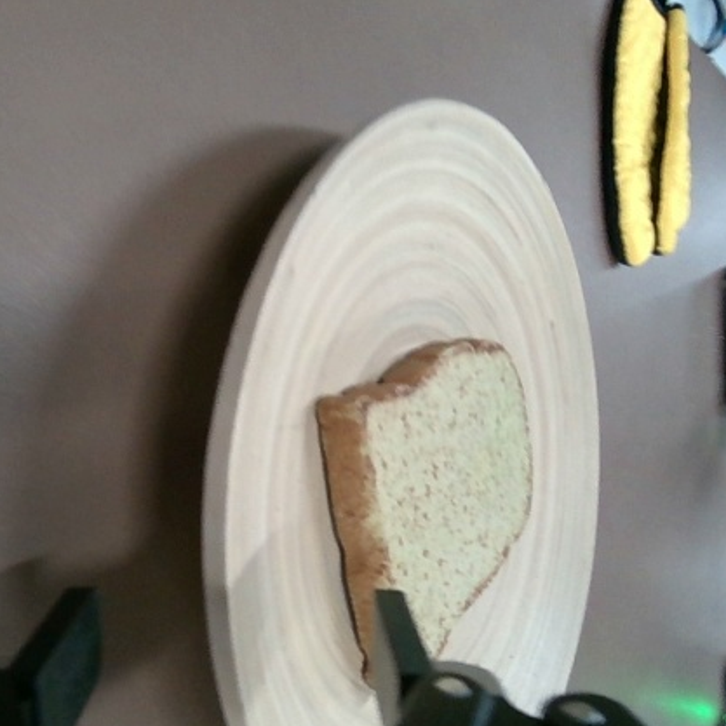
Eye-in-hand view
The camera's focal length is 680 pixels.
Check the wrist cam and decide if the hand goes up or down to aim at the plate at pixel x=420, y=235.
Up, in its own frame.
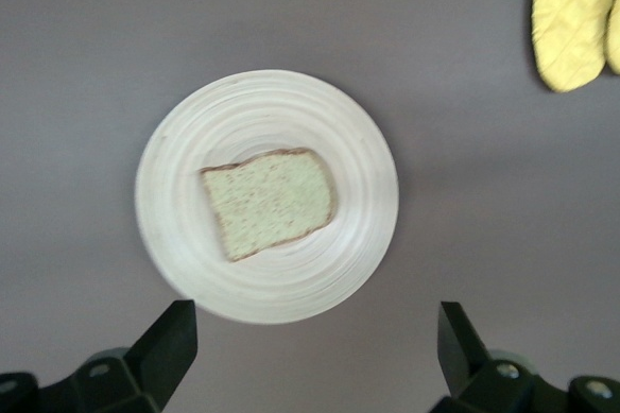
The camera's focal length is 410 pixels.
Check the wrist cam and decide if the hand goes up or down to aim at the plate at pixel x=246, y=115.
Up, in its own frame.
